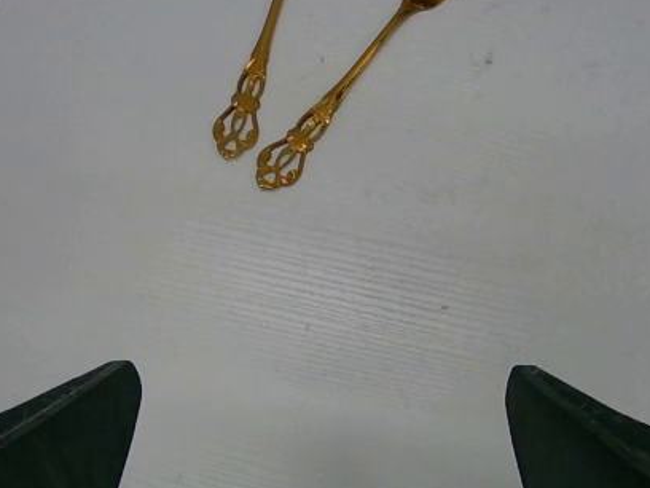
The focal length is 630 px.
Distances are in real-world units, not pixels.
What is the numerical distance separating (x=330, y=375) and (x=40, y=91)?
0.753 feet

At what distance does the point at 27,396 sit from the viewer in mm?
329

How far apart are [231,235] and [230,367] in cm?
7.2

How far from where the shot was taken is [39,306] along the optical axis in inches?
13.35

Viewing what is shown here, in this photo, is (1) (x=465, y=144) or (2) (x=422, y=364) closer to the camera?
(2) (x=422, y=364)

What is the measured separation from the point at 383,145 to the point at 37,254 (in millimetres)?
199

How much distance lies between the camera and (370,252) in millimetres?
340

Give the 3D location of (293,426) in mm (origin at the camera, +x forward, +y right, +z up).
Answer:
(321, -16, -96)

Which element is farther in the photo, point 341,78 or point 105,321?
point 341,78

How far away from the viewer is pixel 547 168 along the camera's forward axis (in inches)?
13.67

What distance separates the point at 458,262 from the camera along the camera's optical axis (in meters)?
0.337

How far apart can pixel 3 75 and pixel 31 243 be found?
0.328 ft

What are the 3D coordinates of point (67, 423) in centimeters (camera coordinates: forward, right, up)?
(11.2, -4.7, -3.3)

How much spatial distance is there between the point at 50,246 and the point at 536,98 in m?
0.283

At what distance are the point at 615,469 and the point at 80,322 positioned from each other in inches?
12.02

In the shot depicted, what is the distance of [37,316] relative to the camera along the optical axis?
338 mm

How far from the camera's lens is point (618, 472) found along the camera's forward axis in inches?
3.32

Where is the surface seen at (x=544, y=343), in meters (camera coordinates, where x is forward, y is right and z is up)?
(0.326, 0.117, -0.053)

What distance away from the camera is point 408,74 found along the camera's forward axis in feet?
1.186

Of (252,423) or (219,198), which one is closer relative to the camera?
(252,423)

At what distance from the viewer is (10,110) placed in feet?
1.195
